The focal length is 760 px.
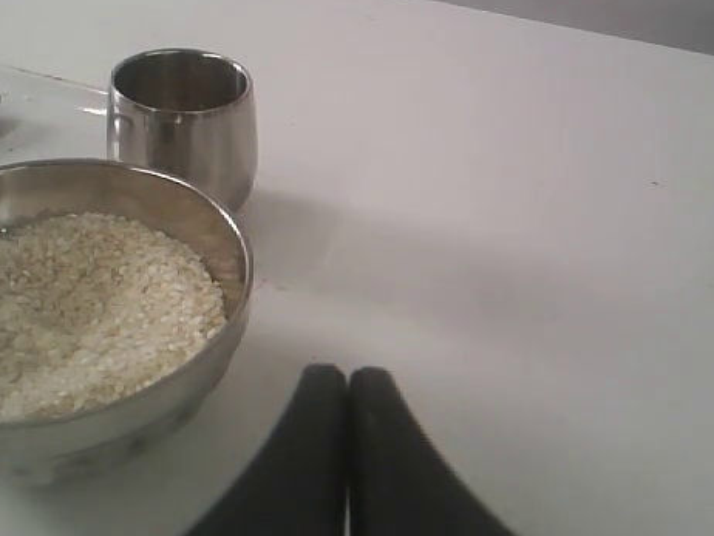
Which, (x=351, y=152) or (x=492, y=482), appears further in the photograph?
(x=351, y=152)

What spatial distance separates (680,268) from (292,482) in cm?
41.3

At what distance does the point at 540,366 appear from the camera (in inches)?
14.59

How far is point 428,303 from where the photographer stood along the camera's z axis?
39.5cm

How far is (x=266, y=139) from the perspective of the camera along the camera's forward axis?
0.499m

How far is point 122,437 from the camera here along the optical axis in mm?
261

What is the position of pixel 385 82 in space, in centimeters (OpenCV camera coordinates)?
(2.2, -14.5, 58.6)

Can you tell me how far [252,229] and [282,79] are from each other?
0.190 meters

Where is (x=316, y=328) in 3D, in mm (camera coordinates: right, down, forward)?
(-20, 29, 371)

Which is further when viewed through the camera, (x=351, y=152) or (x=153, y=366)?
(x=351, y=152)

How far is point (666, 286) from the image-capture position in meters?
0.432

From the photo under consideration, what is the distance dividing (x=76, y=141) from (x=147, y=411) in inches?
10.02

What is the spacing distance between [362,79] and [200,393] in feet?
1.205

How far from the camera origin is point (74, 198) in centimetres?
33.6

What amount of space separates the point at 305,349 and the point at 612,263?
0.194 meters

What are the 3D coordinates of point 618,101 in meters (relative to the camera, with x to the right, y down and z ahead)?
(0.210, -0.134, 0.609)

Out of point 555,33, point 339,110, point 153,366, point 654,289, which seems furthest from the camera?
point 555,33

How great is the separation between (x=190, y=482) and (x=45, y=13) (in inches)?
18.21

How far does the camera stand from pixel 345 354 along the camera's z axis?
360mm

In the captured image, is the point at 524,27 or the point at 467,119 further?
the point at 524,27

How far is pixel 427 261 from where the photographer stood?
1.382ft

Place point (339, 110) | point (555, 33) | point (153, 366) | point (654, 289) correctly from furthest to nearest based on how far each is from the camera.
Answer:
point (555, 33) > point (339, 110) > point (654, 289) > point (153, 366)

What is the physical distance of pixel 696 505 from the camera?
0.322 metres
